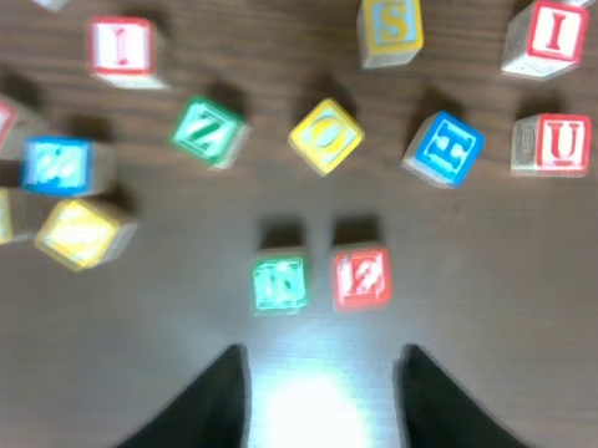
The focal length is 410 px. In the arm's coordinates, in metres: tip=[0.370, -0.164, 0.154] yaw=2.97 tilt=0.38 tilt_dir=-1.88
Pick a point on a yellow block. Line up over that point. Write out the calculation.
Yellow block: at (325, 136)
Where the gripper would land: (304, 265)
Error right in the picture ≈ 0.011 m
Error up in the picture ≈ 0.072 m
Picture right, in the arm's axes = (cos(yaw), sin(yaw)) = (cos(2.97), sin(2.97)) = (-0.985, 0.171)
Picture up, in the arm's axes = (-sin(yaw), cos(yaw)) = (-0.171, -0.985)
Move = error right × picture right + error up × picture up = 0.011 × (-0.985, 0.171) + 0.072 × (-0.171, -0.985) = (-0.023, -0.069) m
Target = tip + move = (0.370, -0.164) + (-0.023, -0.069) = (0.347, -0.233) m
Length of the move = √((-0.023)² + (-0.069)²) = 0.073 m
Lined up to begin with (within 0.02 m)? 0.073 ≥ 0.02, so no
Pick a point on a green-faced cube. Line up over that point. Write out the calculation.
Green-faced cube: at (209, 135)
Where the gripper would land: (304, 265)
Error right in the picture ≈ -0.052 m
Error up in the picture ≈ 0.071 m
Picture right, in the arm's axes = (cos(yaw), sin(yaw)) = (cos(2.97), sin(2.97)) = (-0.985, 0.171)
Picture up, in the arm's axes = (-sin(yaw), cos(yaw)) = (-0.171, -0.985)
Move = error right × picture right + error up × picture up = -0.052 × (-0.985, 0.171) + 0.071 × (-0.171, -0.985) = (0.039, -0.079) m
Target = tip + move = (0.370, -0.164) + (0.039, -0.079) = (0.409, -0.243) m
Length of the move = √(0.039² + (-0.079)²) = 0.088 m
Lined up to begin with (within 0.02 m)? 0.088 ≥ 0.02, so no
